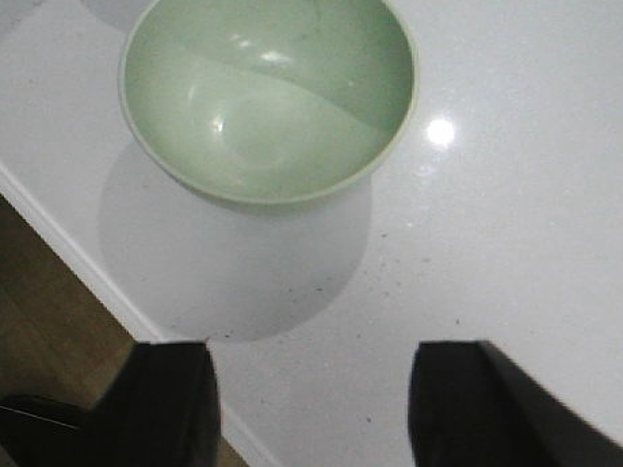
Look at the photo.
1. For this photo, is point (527, 421) or point (194, 141) closer to the camera?
Options: point (527, 421) | point (194, 141)
point (527, 421)
2. the depth at point (515, 165)?
Options: 9.2 centimetres | 69.3 centimetres | 18.0 centimetres | 35.3 centimetres
35.3 centimetres
3. Is point (430, 345) nearer the camera than point (481, 202), or is it the reverse?
Options: point (481, 202) | point (430, 345)
point (430, 345)
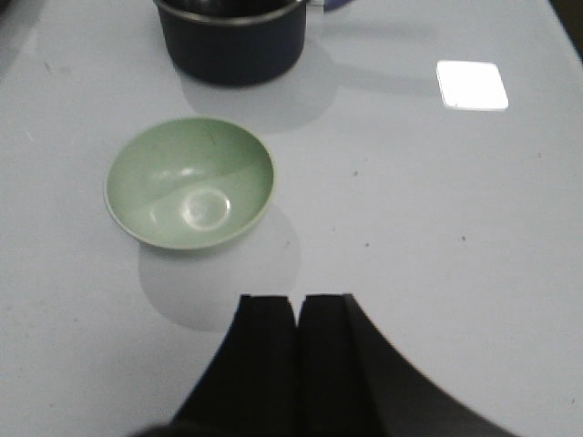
4. For this photo, is point (380, 363) or point (547, 21) closer to the camera?
Options: point (380, 363) | point (547, 21)
point (380, 363)
5. the depth at point (101, 26)?
Options: 36.5 centimetres | 54.5 centimetres | 24.5 centimetres | 81.4 centimetres
54.5 centimetres
6. Is point (120, 34) nearer the camera than point (260, 219), or is it the reverse?
Options: point (260, 219) | point (120, 34)
point (260, 219)
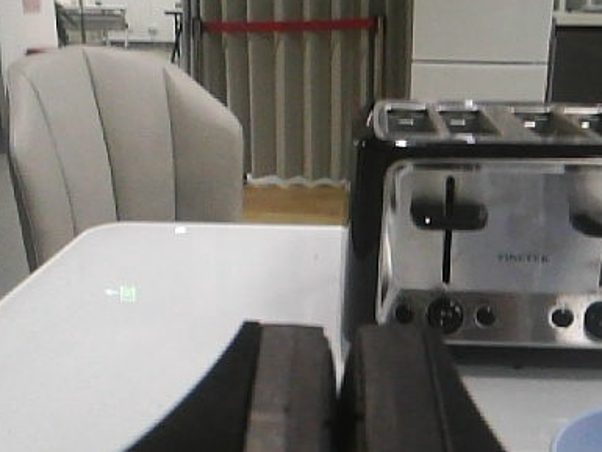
7. For this photo, is point (335, 435) or point (380, 143) closer to the camera?
Options: point (380, 143) | point (335, 435)
point (335, 435)
8. the depth at point (369, 194)?
Options: 32.7 centimetres | 11.2 centimetres | 19.1 centimetres | 55.8 centimetres
55.8 centimetres
9. Is point (78, 222) nearer the camera than point (526, 427), or is it the reverse?
Options: point (526, 427) | point (78, 222)
point (526, 427)
